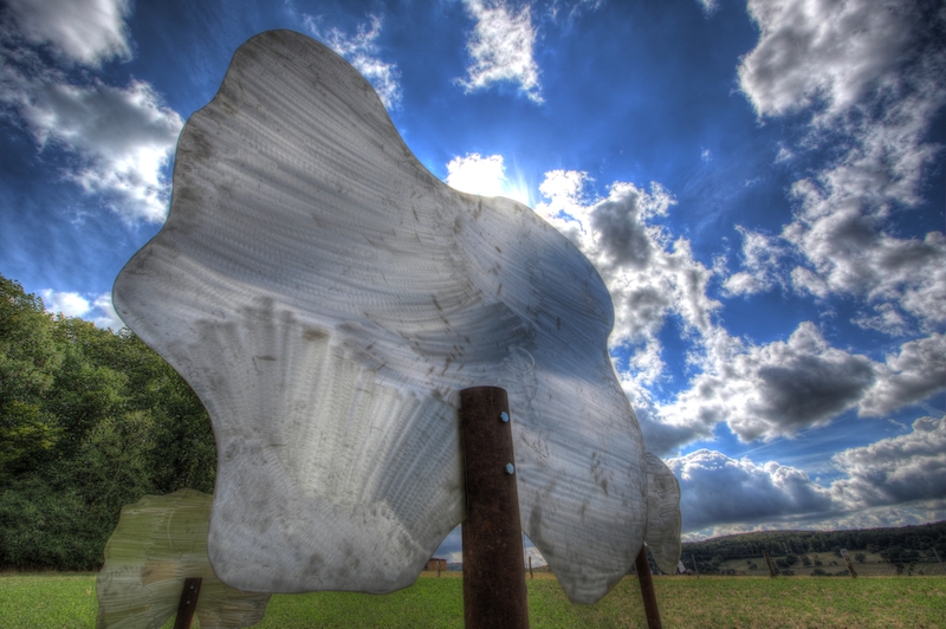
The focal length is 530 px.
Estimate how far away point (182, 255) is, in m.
1.16
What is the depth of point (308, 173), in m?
1.32
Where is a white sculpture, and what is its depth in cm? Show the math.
Position in the image: (375, 343)
Endpoints: (190, 121), (588, 598)
Size in the image = √((588 − 190)² + (598 − 121)²) = 621 px
Real size ≈ 150.0 cm
Depth = focal length × real size ÷ size in the image = 530 × 150.0 ÷ 621 = 128.0 cm
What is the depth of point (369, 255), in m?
1.36
